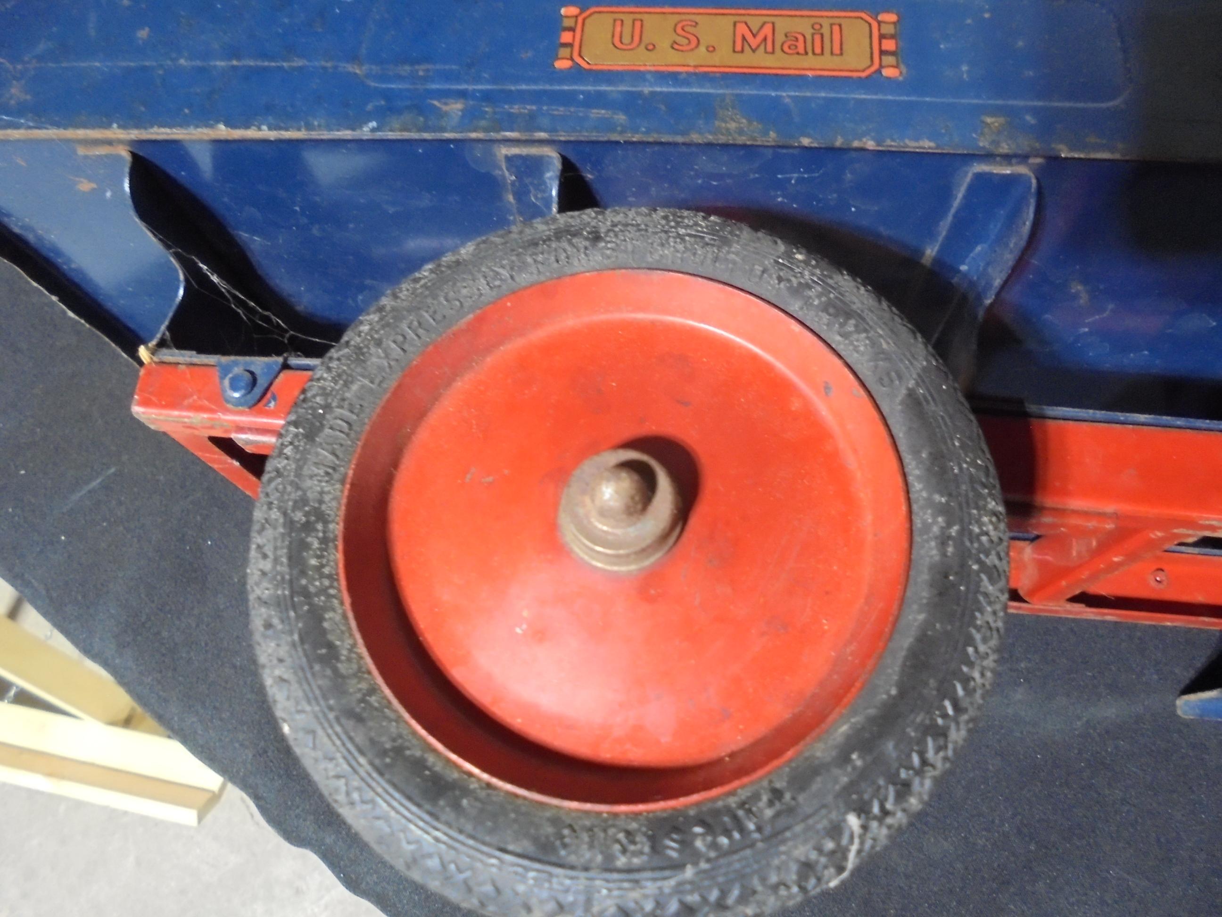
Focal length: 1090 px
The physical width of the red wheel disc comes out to 0.076 m.
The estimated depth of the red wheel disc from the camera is 0.143 m.
